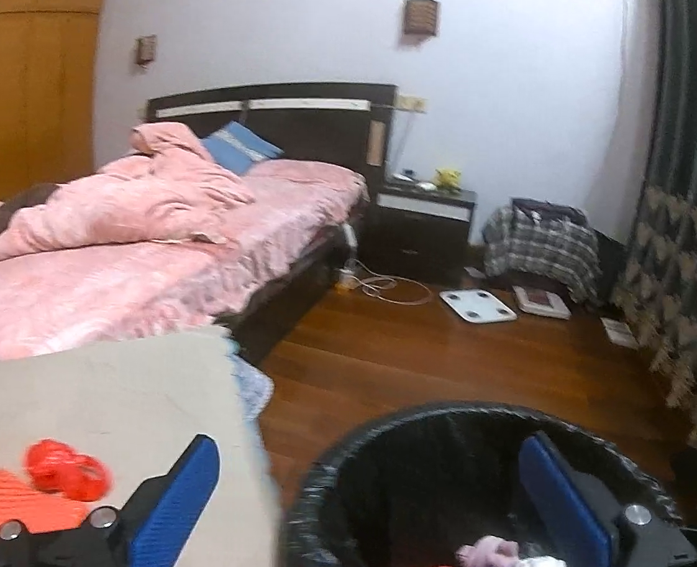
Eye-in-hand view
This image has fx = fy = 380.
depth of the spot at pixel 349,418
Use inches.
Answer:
Around 41.0in.
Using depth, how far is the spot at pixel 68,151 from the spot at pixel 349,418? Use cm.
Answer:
I'd say 335.1cm.
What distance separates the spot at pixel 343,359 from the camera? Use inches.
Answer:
The camera is 51.4in from the spot at pixel 343,359.
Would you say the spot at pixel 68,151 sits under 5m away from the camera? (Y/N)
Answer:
Y.
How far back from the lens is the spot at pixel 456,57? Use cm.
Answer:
182.0cm, roughly.
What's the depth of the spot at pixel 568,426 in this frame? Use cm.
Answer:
The camera is 32.9cm from the spot at pixel 568,426.
